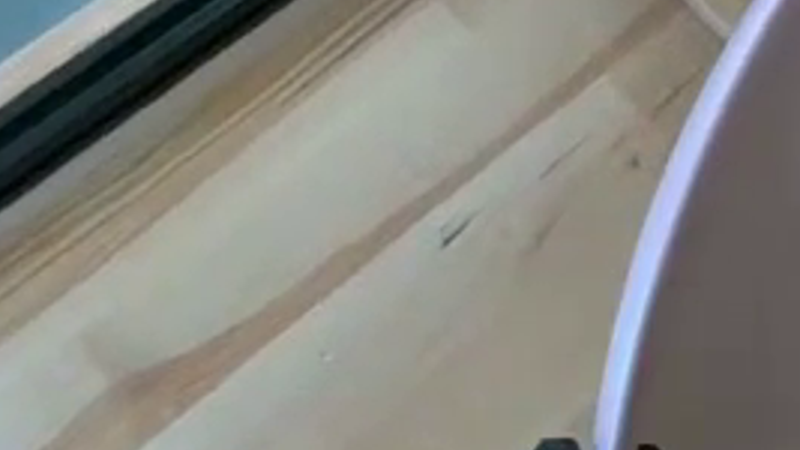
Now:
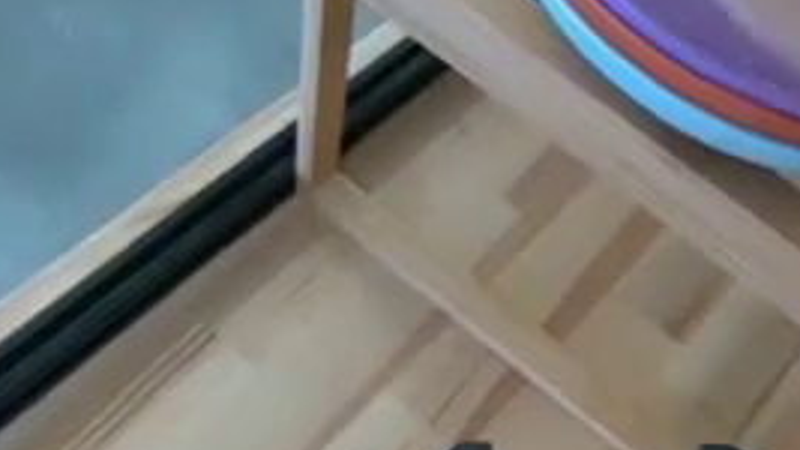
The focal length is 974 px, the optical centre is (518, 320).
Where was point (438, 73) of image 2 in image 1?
out of view
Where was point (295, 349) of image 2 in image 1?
[512, 14]
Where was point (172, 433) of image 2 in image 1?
[377, 89]
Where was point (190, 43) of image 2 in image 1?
out of view
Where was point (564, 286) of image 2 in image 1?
out of view
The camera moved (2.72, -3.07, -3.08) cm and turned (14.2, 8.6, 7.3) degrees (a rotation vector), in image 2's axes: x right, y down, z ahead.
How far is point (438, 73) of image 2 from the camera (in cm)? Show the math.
Match in image 1: out of view, so can't triangulate
Depth ≈ 51.2 cm
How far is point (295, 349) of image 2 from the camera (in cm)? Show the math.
Match in image 1: (512, 14)
Lens distortion: small
Without the rotation = (512, 14) rotated by (-14.2, -8.6, -7.3) degrees = (345, 274)
Parallax in y = 274 - 349 = -75 px
Pixels from centre = 274 - 320 = -46 px
Depth = (focal length × move down - pixels from centre × move ahead) / parallax = (974 × (-3.07) - (-46) × (-3.08)) / (-75) = (-2990.18 - 141.68) / (-75) = -3131.86 / (-75) = 41.8 cm
